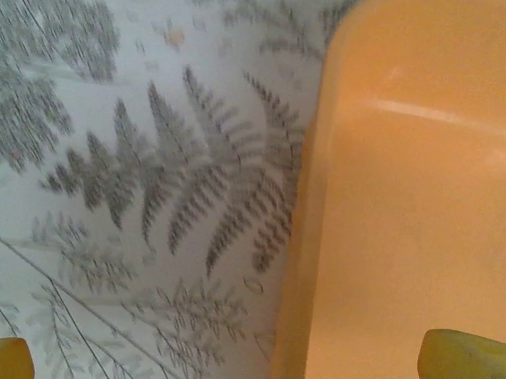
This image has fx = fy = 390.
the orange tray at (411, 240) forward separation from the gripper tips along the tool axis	8.6 centimeters.
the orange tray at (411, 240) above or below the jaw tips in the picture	Above.
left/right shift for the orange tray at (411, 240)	Right: 8.8 centimeters.
